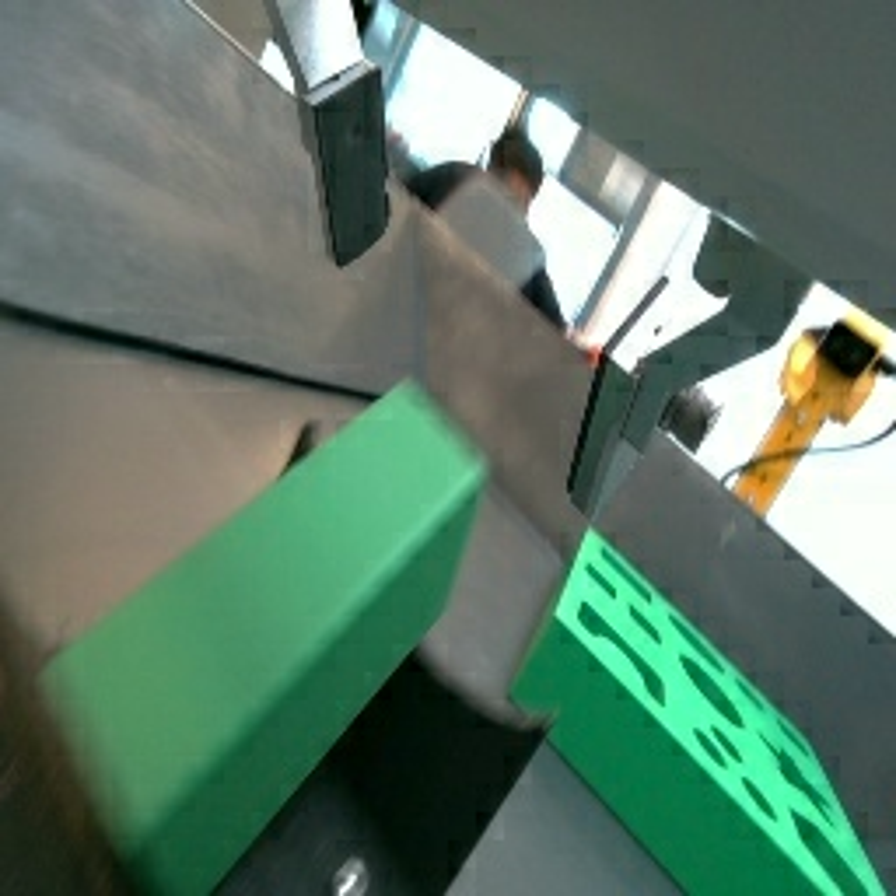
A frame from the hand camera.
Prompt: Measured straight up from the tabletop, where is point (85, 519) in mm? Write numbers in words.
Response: zero millimetres

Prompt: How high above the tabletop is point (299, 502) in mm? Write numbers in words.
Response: eighty-eight millimetres

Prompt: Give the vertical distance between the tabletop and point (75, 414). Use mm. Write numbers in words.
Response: zero millimetres

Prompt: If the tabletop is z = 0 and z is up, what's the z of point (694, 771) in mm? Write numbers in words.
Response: forty-five millimetres

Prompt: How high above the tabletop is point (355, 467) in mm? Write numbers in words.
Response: ninety-eight millimetres

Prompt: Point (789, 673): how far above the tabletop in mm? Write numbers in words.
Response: seventy-one millimetres

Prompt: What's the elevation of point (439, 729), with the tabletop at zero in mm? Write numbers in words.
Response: forty-eight millimetres

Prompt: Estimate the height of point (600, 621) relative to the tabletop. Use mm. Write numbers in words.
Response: forty-seven millimetres

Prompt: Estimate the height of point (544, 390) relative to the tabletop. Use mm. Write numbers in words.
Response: ninety-six millimetres

